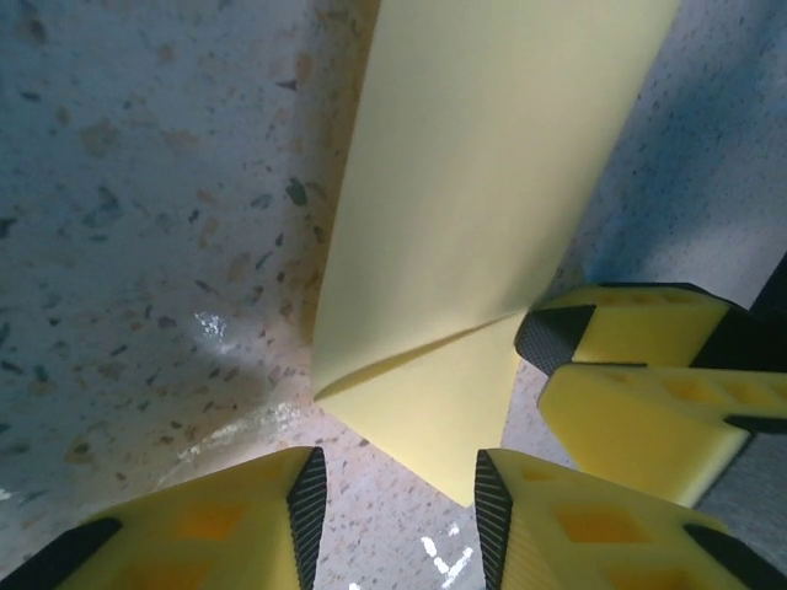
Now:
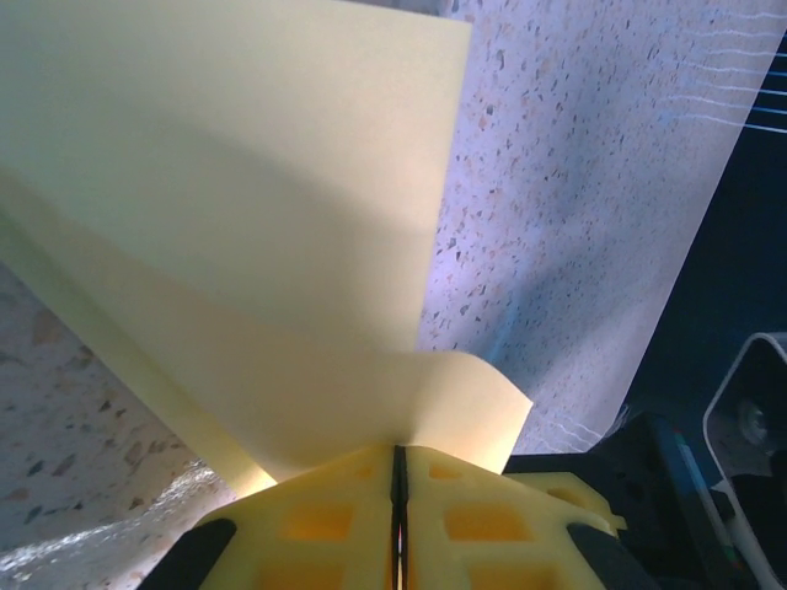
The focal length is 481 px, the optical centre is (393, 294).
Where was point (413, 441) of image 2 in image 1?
moved
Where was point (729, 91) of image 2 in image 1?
out of view
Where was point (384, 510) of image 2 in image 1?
on the gripper
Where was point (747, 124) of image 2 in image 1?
out of view
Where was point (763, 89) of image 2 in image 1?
out of view
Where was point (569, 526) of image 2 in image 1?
on the gripper
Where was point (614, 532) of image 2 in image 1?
on the gripper
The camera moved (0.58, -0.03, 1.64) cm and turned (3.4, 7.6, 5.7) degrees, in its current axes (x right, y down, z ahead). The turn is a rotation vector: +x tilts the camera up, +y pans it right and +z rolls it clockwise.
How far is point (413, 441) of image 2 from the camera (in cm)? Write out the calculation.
Same point in image 1: it moved, so can't triangulate
Estimated depth ≈ 10.4 cm
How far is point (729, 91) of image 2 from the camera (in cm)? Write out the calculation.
Same point in image 1: out of view, so can't triangulate
Estimated depth ≈ 33.9 cm
